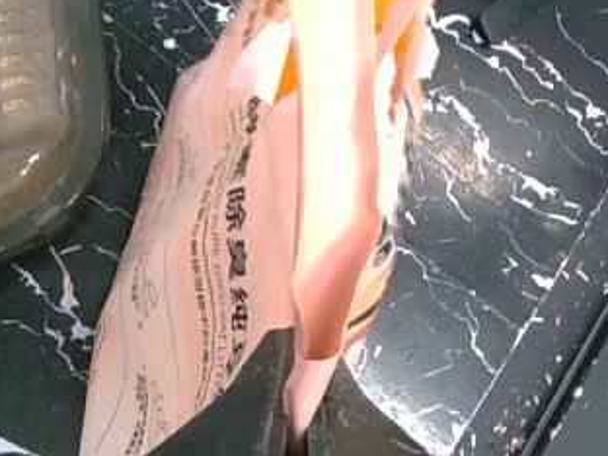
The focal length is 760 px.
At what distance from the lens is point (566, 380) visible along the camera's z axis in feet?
1.427

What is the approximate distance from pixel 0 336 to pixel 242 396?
311 mm

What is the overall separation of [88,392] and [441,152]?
0.236 metres

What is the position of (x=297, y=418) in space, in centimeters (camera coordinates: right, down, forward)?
(-0.1, 2.5, 9.7)

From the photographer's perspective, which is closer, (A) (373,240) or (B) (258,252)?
(A) (373,240)

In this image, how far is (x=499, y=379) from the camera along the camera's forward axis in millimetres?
426

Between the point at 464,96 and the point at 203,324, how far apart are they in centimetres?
31.0

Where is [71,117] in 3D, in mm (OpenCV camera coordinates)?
(-98, -46, 322)

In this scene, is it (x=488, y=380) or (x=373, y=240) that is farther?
(x=488, y=380)

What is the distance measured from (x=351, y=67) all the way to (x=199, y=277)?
0.105m

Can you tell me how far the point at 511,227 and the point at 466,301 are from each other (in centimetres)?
5.3

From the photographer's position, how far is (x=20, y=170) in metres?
0.305

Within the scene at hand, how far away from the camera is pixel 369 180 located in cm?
9.7

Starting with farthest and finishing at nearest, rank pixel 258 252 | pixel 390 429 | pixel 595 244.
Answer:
pixel 595 244 > pixel 258 252 > pixel 390 429

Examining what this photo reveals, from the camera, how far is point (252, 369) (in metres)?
0.115

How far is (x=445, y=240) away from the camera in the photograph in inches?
17.08

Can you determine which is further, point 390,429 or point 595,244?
point 595,244

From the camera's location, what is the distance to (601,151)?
46.6 cm

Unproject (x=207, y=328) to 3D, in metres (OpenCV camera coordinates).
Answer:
(-0.024, 0.025, 0.186)

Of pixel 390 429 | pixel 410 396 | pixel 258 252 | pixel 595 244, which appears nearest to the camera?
pixel 390 429

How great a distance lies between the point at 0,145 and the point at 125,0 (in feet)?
0.499

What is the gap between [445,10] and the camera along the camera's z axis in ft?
1.528

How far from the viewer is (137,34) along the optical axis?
0.425m
